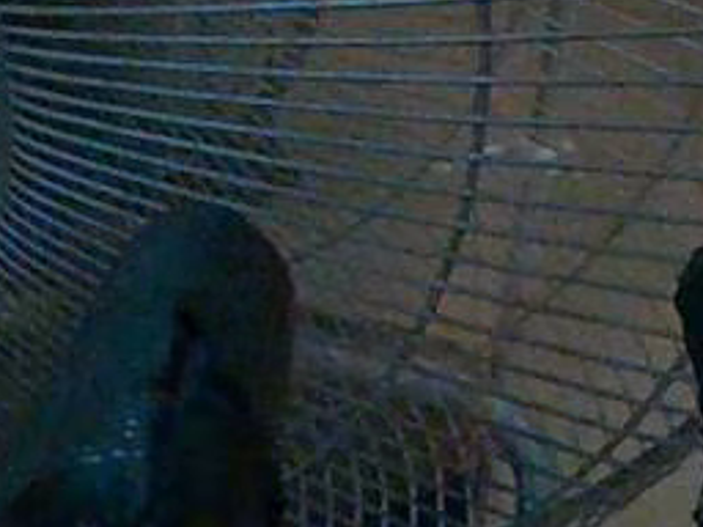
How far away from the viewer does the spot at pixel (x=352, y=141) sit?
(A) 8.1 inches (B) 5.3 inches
(A)
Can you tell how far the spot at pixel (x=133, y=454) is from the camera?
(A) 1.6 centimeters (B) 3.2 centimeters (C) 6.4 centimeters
(C)
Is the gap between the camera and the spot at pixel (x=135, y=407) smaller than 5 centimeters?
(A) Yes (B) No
(B)
